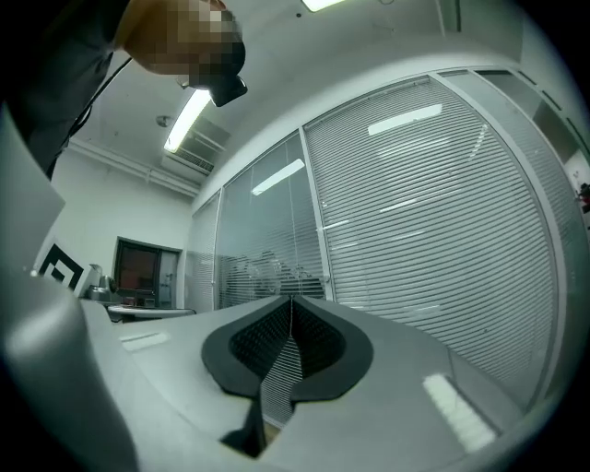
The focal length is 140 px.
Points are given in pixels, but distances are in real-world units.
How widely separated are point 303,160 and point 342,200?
39.2cm

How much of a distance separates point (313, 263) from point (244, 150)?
1.362 metres

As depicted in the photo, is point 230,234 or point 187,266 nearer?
point 230,234

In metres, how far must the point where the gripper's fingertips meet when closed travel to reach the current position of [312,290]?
0.546

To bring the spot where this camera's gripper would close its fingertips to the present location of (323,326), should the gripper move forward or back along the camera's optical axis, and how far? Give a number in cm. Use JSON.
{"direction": "back", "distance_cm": 3.6}

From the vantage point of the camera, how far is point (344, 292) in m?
0.519

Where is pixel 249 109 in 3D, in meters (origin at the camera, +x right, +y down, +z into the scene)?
(-0.665, -1.777, 1.558)

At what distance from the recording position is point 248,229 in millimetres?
969

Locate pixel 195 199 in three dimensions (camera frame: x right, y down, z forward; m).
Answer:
(-1.627, -0.540, 1.959)

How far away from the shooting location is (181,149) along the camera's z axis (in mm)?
1530

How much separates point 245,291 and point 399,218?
943 millimetres

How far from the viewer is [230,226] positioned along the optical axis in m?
1.129

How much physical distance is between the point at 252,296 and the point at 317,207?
0.666 m

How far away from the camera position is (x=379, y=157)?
1.770 ft

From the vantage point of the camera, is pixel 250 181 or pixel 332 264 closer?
pixel 332 264

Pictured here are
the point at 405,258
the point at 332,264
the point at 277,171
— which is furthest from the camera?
the point at 277,171

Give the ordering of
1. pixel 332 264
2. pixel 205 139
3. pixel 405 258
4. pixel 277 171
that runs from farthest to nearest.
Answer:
1. pixel 205 139
2. pixel 277 171
3. pixel 332 264
4. pixel 405 258

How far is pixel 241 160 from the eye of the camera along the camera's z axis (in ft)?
4.218

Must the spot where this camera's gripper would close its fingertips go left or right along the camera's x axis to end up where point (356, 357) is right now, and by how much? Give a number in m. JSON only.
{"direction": "right", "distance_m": 0.032}

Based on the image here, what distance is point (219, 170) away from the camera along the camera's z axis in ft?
5.228

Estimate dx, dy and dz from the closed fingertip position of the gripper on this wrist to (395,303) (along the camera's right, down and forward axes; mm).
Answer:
(363, 200, 293)

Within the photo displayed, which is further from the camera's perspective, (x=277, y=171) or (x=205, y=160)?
(x=205, y=160)

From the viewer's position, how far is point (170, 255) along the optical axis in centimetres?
185.8

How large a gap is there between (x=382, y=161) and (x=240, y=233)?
1.002 metres

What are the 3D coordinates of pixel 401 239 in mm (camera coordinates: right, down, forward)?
(388, 24, 438)

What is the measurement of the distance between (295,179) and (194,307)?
5.700 feet

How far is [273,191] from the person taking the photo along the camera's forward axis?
901 mm
